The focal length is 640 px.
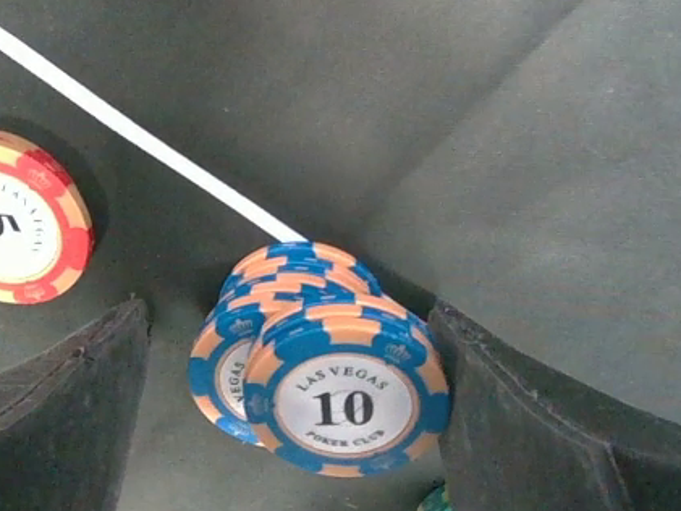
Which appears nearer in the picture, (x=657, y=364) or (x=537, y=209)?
(x=537, y=209)

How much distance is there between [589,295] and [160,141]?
0.102m

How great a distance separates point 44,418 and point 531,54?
4.09 inches

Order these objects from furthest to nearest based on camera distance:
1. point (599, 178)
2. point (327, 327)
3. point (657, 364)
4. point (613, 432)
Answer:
point (657, 364), point (599, 178), point (327, 327), point (613, 432)

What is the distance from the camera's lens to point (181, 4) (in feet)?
0.379

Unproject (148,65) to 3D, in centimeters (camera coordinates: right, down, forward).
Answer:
(-3.8, -3.8, 12.2)

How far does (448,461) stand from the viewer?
5.07 inches

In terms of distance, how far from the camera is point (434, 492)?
0.186 m

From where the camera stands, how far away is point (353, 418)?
0.123 metres

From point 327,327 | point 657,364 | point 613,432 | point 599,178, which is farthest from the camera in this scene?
point 657,364

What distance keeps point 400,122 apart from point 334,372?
5.1 cm

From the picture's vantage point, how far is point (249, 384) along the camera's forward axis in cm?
11.9

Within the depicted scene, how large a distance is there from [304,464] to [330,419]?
0.51 inches

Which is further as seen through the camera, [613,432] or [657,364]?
[657,364]

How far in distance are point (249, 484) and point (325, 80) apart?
0.403ft

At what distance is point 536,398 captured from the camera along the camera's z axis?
0.301ft

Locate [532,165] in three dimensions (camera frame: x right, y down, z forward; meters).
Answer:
(0.039, -0.019, 0.133)

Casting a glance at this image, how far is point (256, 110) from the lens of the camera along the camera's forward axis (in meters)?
0.127

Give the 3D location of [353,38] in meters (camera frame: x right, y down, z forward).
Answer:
(0.002, -0.041, 0.119)

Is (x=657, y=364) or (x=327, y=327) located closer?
(x=327, y=327)

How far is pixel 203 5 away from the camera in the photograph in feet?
0.380

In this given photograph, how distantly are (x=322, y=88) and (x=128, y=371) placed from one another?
0.228ft

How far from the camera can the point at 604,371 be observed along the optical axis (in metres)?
0.162
